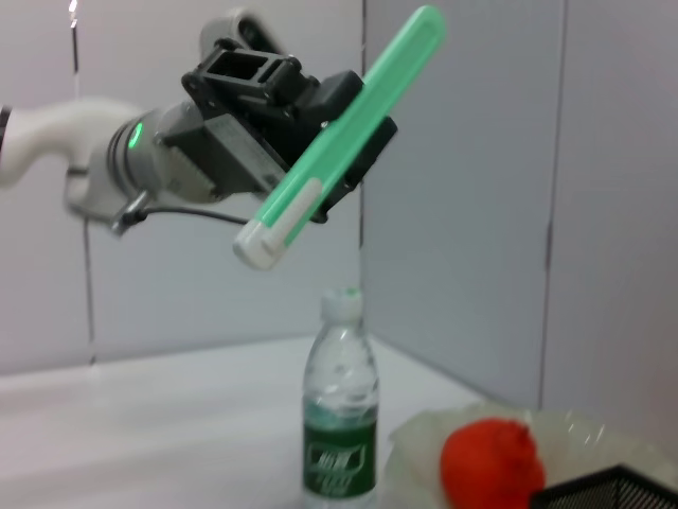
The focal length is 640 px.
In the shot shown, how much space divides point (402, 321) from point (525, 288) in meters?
0.271

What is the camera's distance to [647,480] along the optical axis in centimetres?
35.2

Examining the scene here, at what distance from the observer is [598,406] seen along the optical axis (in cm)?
62.0

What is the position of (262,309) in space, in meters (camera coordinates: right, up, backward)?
(-0.130, -0.082, -0.987)

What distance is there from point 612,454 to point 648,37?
0.351 metres

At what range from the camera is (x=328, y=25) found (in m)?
0.952

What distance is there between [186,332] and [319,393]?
511 mm

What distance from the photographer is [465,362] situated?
31.79 inches

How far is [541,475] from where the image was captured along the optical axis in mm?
514

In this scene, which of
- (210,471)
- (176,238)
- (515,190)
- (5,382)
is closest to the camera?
(210,471)

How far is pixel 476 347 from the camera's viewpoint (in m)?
0.785

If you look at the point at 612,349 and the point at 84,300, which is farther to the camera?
the point at 84,300

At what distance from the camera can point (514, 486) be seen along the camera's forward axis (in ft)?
1.623

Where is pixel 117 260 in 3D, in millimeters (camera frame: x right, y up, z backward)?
(-316, -6, -889)

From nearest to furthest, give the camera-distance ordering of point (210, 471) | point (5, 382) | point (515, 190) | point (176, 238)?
point (210, 471)
point (515, 190)
point (5, 382)
point (176, 238)

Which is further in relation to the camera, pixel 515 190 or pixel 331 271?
pixel 331 271

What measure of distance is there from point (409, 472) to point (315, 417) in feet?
0.289

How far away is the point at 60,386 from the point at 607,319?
63.3cm

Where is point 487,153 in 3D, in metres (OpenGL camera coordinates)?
(0.164, 0.120, -0.747)

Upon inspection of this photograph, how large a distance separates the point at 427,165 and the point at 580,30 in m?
0.283

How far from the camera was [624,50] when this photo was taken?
574 mm

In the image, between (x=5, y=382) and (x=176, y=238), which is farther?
(x=176, y=238)

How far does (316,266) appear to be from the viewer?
1.011 meters
